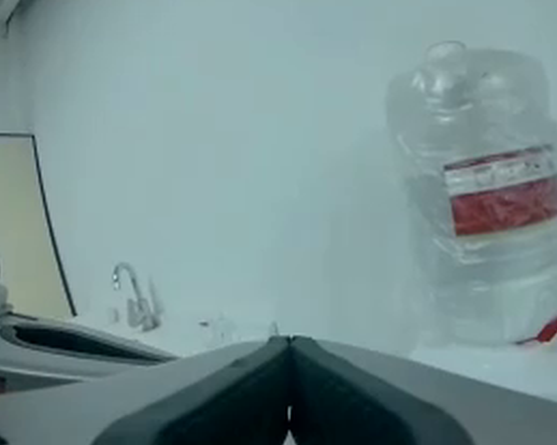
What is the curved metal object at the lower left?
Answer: It is a faucet.
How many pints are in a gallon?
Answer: There are eight pints in a gallon.
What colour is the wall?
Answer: The wall is a pale bluish white.
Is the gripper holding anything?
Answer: No, the gripper doesn't appear to be holding anything.
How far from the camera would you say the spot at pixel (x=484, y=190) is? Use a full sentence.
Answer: The distance from the camera to the spot at pixel (x=484, y=190) comes out to 37.0 cm.
